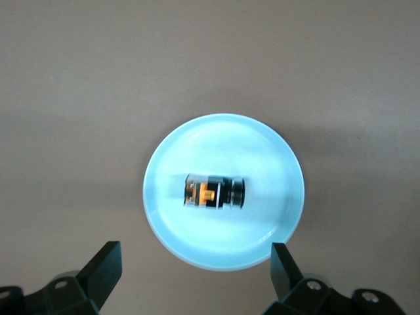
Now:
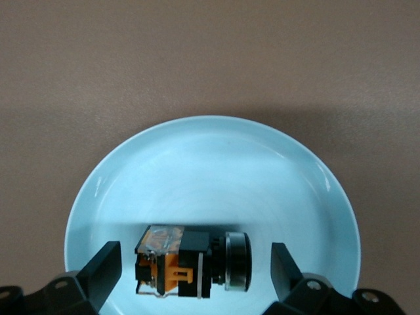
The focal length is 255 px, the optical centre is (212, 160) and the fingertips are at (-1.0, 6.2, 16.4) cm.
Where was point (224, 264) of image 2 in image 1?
[230, 193]
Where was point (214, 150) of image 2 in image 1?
[229, 133]
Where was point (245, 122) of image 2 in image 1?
[246, 119]
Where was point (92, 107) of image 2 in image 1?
[160, 106]
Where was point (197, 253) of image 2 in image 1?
[217, 184]
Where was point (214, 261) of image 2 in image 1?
[225, 190]
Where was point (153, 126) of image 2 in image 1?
[194, 118]
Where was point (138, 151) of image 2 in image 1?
[186, 131]
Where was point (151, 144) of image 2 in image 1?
[193, 127]
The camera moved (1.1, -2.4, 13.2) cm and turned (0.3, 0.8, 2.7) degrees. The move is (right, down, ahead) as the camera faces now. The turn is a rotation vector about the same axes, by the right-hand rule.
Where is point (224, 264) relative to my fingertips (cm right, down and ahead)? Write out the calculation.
In image 1: (230, 193)
Lens distortion: small
Without the rotation = (230, 193) rotated by (-0.3, -0.8, -2.7) degrees = (228, 194)
Parallax in y = 194 - 264 = -70 px
Pixels from centre = 194 - 160 = 34 px
Depth = (focal length · move down - pixels from centre · move ahead) / parallax = (255 · (-2.4) - 34 · 13.2) / (-70) = (-612 - 448.8) / (-70) = -1060.8 / (-70) = 15.2 cm
Right of the camera = (x - centre x) · depth / focal length = (224 - 212) · 15.2 / 255 = 0.7 cm
Down from the camera = (y - centre y) · depth / focal length = (264 - 160) · 15.2 / 255 = 6.2 cm
From the fingertips = (right, down, depth) - fingertips = (0.7, 6.2, 15.2) - (-1.0, 6.2, 16.4) = (1.7, 0.0, -1.2) cm
Is that point where the fingertips would close? yes
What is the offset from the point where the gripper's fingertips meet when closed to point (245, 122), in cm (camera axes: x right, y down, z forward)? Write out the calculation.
In image 1: (246, 119)
Lens distortion: small
Without the rotation = (246, 119) rotated by (-0.3, -0.8, -2.7) degrees = (240, 119)
Parallax in x = 240 - 245 = -5 px, too small to triangulate
Estimated depth ≈ 14.8 cm
Right of the camera = (x - centre x) · depth / focal length = (245 - 212) · 14.8 / 255 = 1.9 cm
Down from the camera = (y - centre y) · depth / focal length = (122 - 160) · 14.8 / 255 = -2.2 cm
From the fingertips = (right, down, depth) - fingertips = (1.9, -2.2, 14.8) - (-1.0, 6.2, 16.4) = (2.9, -8.4, -1.6) cm
Is that point where the fingertips would close? no
